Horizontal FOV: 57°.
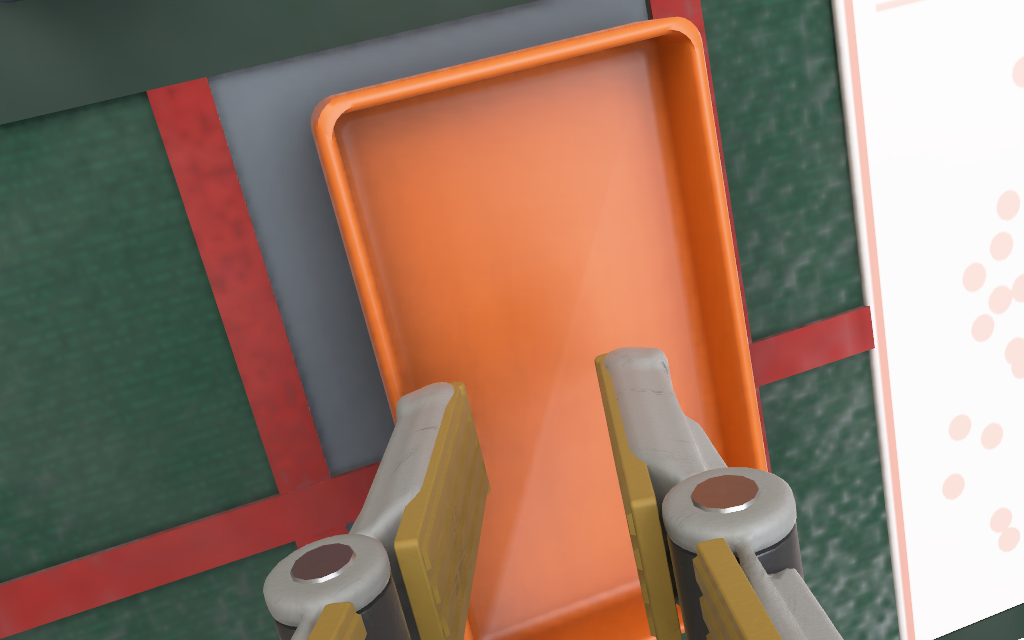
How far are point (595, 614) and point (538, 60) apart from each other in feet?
0.447

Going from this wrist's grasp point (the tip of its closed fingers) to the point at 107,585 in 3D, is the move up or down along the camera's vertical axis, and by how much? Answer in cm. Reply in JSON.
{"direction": "down", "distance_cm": 3.3}

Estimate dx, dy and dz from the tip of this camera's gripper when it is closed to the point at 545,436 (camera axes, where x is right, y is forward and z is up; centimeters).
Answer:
(0.3, 5.6, -0.2)

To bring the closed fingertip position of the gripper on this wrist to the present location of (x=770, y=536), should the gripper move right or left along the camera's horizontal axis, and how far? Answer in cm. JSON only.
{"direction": "right", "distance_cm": 2.6}

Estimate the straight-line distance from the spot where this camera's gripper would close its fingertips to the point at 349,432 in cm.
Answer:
6.7

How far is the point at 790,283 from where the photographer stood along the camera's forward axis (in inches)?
9.60

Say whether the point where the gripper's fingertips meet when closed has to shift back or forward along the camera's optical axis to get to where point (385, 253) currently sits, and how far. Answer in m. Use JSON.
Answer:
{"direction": "forward", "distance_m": 0.035}

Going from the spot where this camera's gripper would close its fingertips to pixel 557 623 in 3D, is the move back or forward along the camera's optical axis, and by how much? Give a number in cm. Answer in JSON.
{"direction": "forward", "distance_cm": 6.7}

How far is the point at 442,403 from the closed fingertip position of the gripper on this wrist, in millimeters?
21

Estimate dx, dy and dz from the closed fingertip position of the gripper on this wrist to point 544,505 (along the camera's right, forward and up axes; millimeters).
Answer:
(3, 60, -19)

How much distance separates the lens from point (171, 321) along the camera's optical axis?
20.5 centimetres

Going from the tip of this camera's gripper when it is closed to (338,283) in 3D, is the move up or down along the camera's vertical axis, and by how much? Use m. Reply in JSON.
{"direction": "up", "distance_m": 0.034}

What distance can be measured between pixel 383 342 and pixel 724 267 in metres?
0.076

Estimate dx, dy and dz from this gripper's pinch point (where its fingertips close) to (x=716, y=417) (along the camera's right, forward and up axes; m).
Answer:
(0.046, 0.065, 0.002)

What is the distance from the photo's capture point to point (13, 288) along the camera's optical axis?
7.68 inches

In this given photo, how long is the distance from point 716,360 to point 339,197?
0.099 m

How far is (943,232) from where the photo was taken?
0.818ft

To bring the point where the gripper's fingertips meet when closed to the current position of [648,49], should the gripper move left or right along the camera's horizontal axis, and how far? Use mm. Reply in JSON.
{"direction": "right", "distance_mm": 25}

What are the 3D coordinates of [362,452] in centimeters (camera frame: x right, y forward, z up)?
(-3.5, 22.4, -3.1)

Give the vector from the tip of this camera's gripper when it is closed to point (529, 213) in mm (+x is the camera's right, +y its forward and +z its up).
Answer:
(-1, 42, 50)
